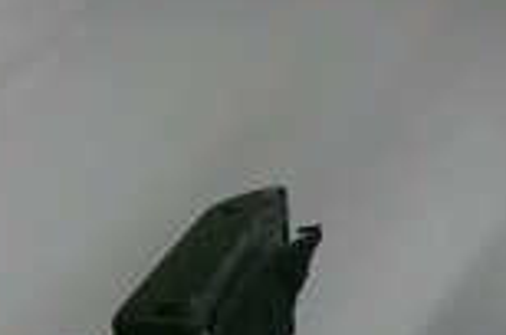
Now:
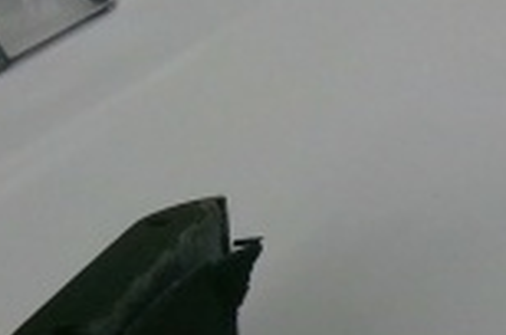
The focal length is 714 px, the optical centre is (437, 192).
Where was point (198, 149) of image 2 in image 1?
[70, 182]
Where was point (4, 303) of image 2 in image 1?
out of view
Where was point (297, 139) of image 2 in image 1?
[184, 155]
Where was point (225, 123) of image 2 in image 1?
[95, 146]
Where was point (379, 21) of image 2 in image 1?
[252, 3]
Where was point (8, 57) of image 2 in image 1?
out of view
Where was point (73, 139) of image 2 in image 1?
out of view
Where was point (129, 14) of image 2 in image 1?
out of view
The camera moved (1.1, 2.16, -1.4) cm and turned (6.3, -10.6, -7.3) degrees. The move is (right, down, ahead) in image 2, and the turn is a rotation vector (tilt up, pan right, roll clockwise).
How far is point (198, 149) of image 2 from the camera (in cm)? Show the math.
Same point in image 1: (70, 182)
Lens distortion: small
With the camera's turn undone = (70, 182) rotated by (-6.3, 10.6, 7.3) degrees = (223, 223)
Parallax in y = 223 - 149 = 74 px
Pixels from centre = 223 - 192 = 31 px
Depth = (focal length * move down - pixels from centre * move ahead) / parallax = (714 * 2.16 - 31 * (-1.4)) / 74 = (1542.24 - (-43.4)) / 74 = 1585.64 / 74 = 21.4 cm
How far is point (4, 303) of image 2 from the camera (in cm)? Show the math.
Same point in image 1: out of view, so can't triangulate
Estimated depth: about 18.1 cm
